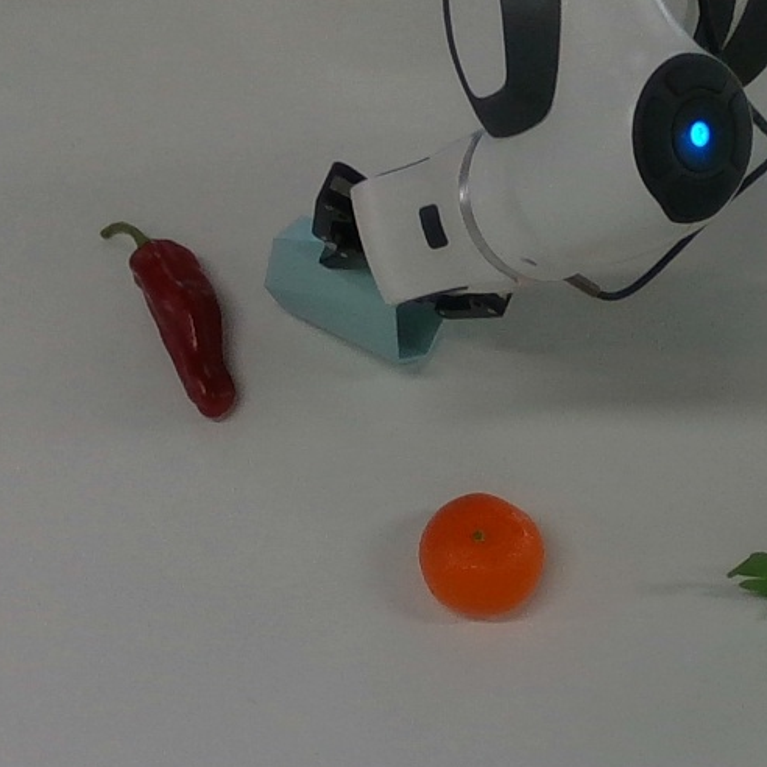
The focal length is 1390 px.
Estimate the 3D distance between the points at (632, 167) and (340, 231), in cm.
30.1
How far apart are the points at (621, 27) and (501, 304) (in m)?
0.269
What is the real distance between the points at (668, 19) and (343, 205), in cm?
26.5
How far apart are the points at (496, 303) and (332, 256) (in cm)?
11.4
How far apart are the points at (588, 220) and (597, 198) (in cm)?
1.7
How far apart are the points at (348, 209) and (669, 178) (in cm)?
27.1
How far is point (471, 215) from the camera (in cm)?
69.4
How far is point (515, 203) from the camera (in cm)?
66.0
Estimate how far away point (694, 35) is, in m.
0.662
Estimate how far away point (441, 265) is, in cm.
70.2
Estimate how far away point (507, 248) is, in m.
0.692
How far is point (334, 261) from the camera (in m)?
0.883
